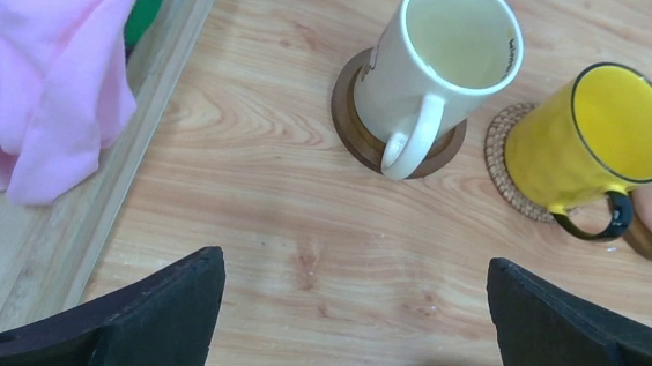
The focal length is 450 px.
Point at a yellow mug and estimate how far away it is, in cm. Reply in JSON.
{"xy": [601, 137], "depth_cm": 34.8}
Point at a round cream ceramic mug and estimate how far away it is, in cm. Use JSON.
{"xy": [447, 51], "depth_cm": 32.1}
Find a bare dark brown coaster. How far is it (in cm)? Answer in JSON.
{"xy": [365, 147], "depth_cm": 33.2}
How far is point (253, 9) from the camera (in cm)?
34.7
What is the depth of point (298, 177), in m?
0.323
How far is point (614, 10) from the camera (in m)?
0.467
